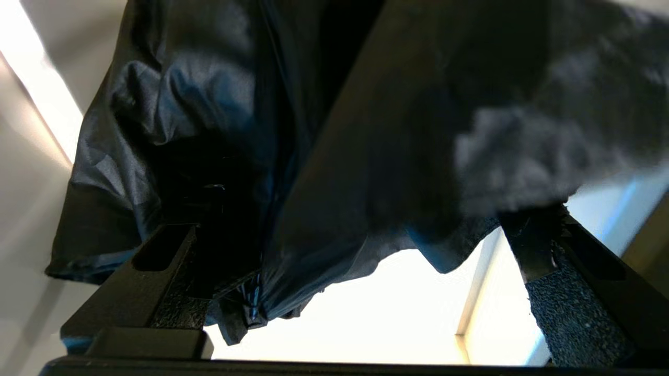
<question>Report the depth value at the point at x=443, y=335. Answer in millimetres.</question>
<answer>297mm</answer>
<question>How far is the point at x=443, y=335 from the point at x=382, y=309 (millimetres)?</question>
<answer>69mm</answer>
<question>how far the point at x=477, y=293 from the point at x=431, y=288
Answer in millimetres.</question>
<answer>37mm</answer>
